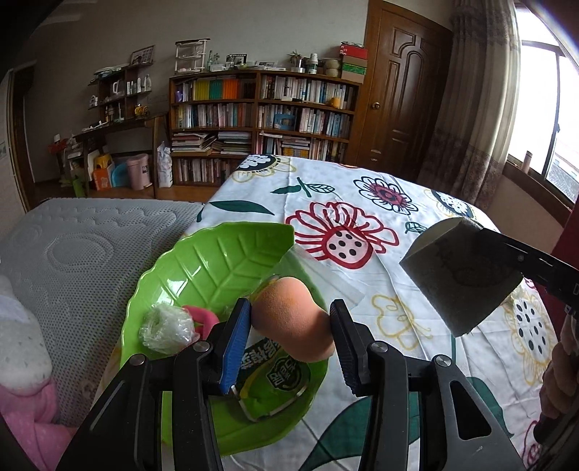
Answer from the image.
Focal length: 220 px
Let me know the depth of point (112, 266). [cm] 59.5 centimetres or so.
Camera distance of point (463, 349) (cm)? Maybe 19.1 centimetres.
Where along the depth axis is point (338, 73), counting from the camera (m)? It's roughly 1.356 metres from the lens.
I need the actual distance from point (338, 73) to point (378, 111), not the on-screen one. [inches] Best guess: 20.0 inches.
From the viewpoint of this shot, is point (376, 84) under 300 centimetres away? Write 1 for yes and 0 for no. 1
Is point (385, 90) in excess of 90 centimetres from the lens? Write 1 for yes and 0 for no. 1
